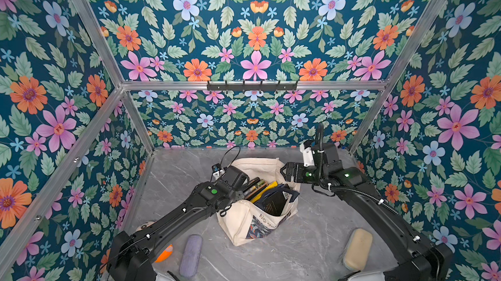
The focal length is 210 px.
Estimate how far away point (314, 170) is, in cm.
64.9
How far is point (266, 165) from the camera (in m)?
0.876
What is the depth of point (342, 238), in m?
0.901
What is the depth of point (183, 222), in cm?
48.3
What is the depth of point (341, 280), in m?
0.674
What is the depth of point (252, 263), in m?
0.835
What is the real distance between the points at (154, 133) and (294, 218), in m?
0.873
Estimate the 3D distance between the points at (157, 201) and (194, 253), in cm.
33.7
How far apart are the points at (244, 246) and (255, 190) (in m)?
0.237
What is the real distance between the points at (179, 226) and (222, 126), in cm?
76.4
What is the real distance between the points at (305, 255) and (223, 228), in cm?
35.3
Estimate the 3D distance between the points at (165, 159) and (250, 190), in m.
0.566
